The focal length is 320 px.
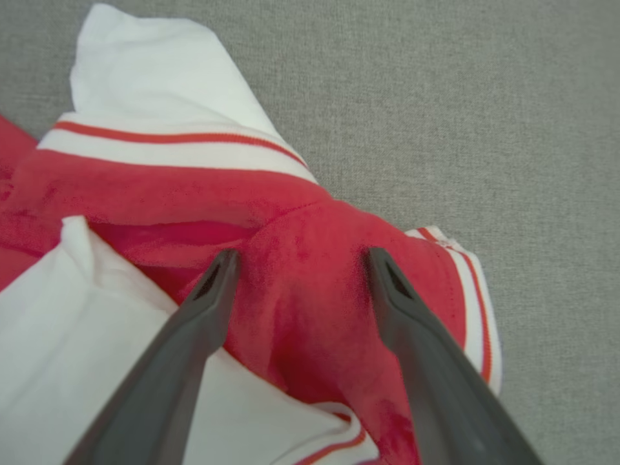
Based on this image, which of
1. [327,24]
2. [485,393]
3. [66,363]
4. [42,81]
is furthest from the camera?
[327,24]

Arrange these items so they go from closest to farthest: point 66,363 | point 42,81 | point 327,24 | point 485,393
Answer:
point 485,393 → point 66,363 → point 42,81 → point 327,24

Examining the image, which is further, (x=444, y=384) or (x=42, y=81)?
(x=42, y=81)

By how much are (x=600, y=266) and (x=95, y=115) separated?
0.262 meters

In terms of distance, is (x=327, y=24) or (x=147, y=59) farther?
(x=327, y=24)

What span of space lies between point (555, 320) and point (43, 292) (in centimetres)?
23.5

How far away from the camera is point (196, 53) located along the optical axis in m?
0.118

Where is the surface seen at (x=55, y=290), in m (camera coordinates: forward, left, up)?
(0.102, 0.086, -0.020)

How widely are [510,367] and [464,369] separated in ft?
0.413

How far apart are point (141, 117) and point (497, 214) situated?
0.566 ft

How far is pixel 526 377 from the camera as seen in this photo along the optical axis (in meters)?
0.168

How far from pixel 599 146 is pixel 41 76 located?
11.88 inches

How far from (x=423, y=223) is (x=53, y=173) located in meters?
0.154

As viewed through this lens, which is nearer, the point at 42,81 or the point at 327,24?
the point at 42,81

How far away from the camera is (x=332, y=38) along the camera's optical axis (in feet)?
0.534

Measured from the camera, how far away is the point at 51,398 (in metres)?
0.099

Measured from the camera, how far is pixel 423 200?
0.162m

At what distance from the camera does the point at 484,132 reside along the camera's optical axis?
178 millimetres

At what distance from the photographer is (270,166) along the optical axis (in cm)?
11.0

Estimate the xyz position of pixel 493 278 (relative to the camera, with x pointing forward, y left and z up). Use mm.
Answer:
(167, -92, -23)

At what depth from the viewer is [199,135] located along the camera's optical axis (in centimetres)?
10.7

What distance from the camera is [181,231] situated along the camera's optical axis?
0.115 m

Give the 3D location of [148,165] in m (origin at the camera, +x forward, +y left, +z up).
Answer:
(0.102, 0.053, 0.022)
